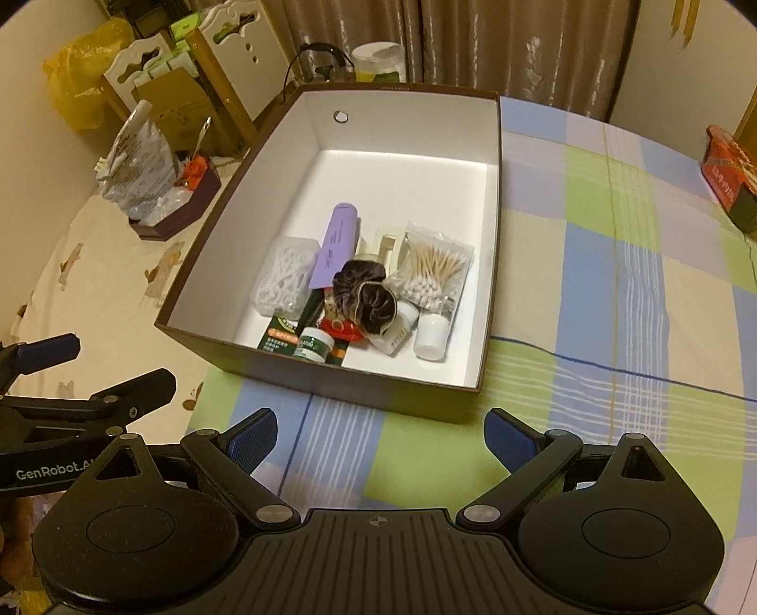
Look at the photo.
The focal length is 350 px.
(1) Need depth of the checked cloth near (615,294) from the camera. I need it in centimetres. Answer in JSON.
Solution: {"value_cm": 32.8}
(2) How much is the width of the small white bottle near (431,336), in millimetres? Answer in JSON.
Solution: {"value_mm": 29}
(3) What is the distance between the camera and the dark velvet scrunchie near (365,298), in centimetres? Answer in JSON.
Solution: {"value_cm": 28.2}
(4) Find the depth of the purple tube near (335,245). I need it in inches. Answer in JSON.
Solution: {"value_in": 13.9}
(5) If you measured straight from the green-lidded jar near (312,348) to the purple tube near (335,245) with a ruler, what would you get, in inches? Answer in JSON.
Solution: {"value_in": 4.4}
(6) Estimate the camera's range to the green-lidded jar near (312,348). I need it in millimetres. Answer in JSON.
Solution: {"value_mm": 312}
